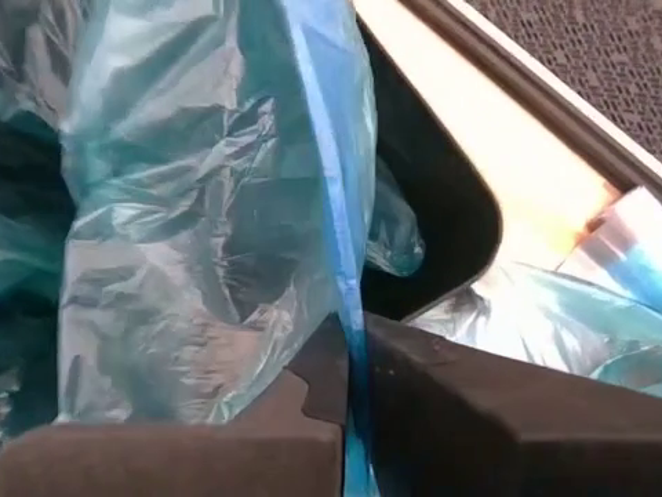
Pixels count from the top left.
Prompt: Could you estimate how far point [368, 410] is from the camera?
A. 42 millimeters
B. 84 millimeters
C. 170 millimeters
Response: B.

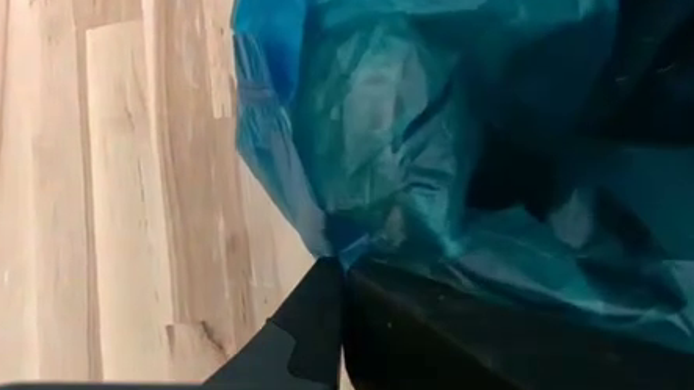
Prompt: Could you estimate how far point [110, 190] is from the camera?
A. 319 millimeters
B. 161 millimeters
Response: A.

